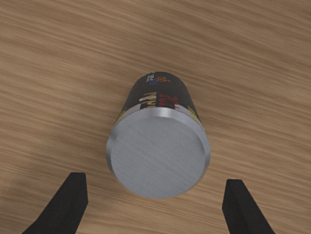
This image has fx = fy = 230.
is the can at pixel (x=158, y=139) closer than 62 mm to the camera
No.

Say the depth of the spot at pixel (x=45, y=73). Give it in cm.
~24.8 cm.

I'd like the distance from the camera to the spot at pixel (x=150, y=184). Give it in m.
~0.149 m.

